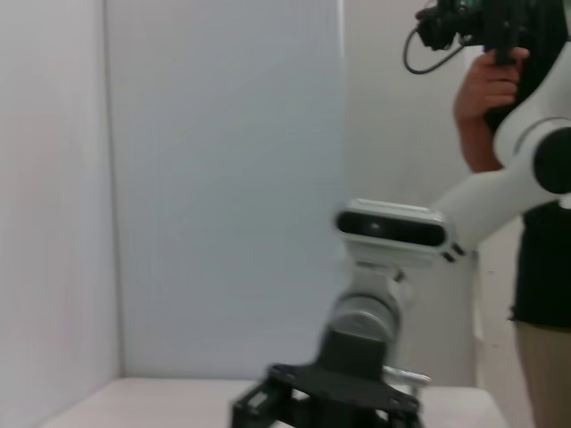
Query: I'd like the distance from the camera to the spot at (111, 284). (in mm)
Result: 894 mm.
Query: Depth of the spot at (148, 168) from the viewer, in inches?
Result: 34.8 in.
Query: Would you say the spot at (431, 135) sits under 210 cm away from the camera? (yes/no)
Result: Yes.
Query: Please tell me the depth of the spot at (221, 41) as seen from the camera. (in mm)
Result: 844 mm.
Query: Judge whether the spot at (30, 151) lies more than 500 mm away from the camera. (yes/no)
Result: Yes.
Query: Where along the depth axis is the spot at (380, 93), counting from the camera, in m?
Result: 1.420 m.
